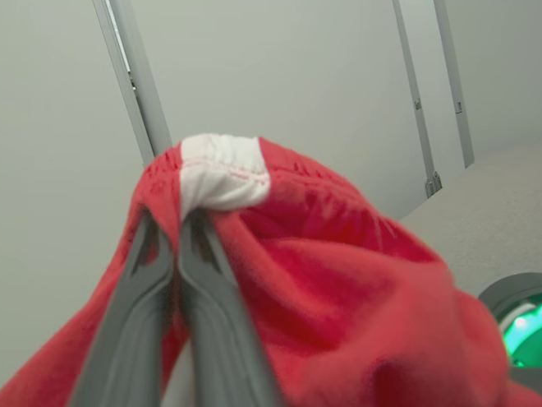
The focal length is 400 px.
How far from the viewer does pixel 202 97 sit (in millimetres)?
819

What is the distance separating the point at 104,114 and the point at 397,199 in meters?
1.056

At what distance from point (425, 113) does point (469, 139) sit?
0.162m

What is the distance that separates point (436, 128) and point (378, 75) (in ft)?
1.082

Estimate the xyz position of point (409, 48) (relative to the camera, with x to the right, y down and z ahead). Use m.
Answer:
(0.467, -0.530, 1.458)

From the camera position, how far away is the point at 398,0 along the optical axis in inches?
55.45

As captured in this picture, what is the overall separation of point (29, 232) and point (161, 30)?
451mm

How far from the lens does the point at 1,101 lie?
53.1cm

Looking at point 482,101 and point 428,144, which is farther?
point 428,144

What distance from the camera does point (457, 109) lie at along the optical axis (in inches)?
57.31

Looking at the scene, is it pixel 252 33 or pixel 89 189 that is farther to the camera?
pixel 252 33

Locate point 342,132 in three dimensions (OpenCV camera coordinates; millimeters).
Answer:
(201, -202, 1196)

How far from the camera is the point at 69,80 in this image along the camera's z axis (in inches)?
23.99

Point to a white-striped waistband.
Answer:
(224, 167)

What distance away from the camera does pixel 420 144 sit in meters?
1.552

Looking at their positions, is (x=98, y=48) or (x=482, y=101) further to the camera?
(x=482, y=101)

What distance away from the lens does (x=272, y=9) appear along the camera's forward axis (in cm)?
97.0

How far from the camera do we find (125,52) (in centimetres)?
69.0
